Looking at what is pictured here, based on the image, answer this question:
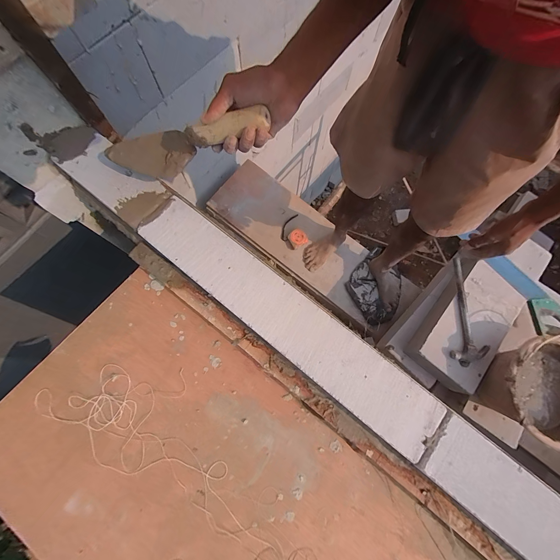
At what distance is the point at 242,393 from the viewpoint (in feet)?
1.688

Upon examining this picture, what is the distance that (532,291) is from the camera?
0.921 m

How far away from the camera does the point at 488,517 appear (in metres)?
0.378

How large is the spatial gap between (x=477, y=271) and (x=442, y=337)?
275mm

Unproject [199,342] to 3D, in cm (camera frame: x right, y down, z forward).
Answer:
(-16.2, 12.6, 53.4)

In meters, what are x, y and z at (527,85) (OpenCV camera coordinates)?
(0.363, -0.286, 0.388)

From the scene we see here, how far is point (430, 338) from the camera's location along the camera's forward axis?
85.5 centimetres

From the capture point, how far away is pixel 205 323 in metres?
0.546

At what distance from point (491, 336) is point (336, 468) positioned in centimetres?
72.7

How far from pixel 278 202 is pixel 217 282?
868 millimetres

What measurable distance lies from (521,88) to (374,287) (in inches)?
33.07

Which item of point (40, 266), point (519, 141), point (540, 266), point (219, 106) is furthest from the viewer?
point (40, 266)

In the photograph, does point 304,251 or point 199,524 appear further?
point 304,251

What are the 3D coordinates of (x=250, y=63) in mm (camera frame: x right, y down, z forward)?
(-112, -837, 1022)

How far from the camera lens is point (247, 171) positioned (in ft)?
4.103

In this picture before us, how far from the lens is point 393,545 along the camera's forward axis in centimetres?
45.9

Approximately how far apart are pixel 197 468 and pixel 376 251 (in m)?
1.097

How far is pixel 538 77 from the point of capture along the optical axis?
14.85 inches

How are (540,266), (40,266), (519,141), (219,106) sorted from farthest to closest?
(40,266) → (540,266) → (519,141) → (219,106)

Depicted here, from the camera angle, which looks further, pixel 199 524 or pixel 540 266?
pixel 540 266

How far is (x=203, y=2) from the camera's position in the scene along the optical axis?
2.499 ft

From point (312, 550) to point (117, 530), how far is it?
333mm

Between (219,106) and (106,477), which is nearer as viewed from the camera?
(219,106)
